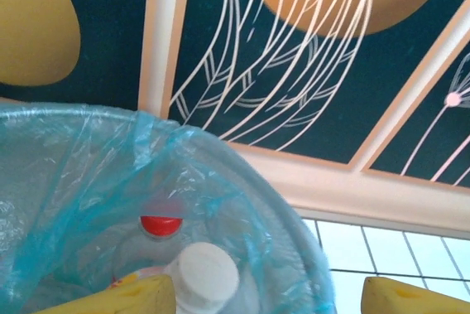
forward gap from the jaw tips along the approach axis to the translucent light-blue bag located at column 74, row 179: 12.8 cm
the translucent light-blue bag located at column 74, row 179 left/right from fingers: Left by 13.1 cm
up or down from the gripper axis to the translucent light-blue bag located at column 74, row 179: Down
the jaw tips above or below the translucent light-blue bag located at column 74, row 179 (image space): Below
